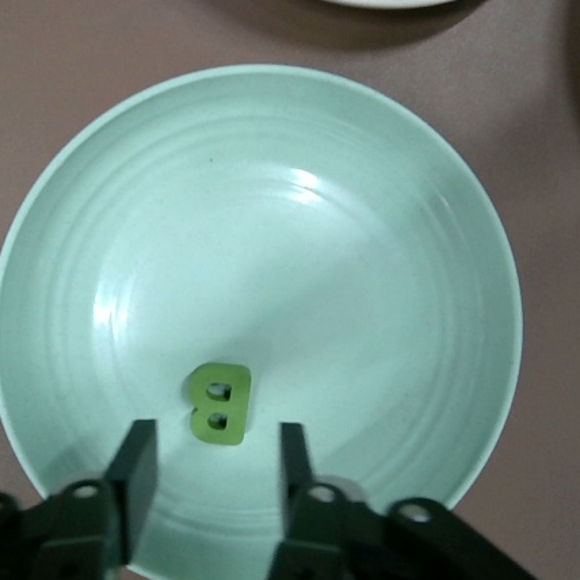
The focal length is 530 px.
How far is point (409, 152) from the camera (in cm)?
20.2
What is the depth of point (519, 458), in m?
0.23
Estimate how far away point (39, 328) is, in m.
0.20
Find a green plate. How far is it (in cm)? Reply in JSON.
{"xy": [57, 277], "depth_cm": 20.0}
